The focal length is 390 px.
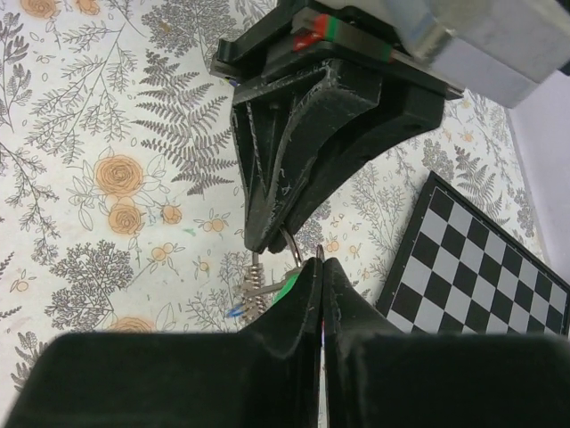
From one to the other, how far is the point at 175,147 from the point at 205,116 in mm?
49

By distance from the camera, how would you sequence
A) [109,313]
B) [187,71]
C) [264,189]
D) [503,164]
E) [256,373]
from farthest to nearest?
[503,164], [187,71], [109,313], [264,189], [256,373]

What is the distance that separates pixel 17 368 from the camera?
1.014ft

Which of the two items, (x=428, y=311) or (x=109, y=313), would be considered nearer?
(x=109, y=313)

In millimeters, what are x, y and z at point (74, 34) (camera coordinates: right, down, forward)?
(-197, -169, 385)

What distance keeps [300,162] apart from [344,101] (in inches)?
1.71

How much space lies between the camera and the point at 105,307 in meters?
0.339

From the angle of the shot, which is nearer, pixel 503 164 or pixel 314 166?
pixel 314 166

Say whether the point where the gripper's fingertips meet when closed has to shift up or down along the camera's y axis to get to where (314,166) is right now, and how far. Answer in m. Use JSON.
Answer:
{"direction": "up", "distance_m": 0.042}

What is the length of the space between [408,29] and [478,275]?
0.459m

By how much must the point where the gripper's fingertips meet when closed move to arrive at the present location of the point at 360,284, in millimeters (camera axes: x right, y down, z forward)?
(72, 61, 286)

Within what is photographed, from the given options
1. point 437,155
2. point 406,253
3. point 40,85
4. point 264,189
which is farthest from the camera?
point 437,155

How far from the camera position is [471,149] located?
0.562m

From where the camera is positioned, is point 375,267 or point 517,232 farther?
point 517,232

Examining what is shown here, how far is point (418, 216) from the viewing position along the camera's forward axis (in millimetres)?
466

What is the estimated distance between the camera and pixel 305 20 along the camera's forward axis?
0.126m

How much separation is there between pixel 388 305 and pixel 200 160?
0.833 feet

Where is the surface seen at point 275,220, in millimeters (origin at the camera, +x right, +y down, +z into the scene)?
(-4, 3, 197)

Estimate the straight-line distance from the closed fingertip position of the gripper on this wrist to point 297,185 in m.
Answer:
0.048

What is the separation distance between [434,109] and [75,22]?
38.0cm

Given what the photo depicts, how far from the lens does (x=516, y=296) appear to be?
1.629ft

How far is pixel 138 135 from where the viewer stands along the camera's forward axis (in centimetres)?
38.4

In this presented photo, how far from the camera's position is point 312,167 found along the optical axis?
17.8cm

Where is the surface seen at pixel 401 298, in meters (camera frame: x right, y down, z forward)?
(0.133, 0.096, 0.427)

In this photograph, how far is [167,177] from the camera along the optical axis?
385 mm

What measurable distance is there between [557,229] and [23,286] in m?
0.699

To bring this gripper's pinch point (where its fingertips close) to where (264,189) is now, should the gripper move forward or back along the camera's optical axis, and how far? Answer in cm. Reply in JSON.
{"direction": "forward", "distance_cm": 5.3}
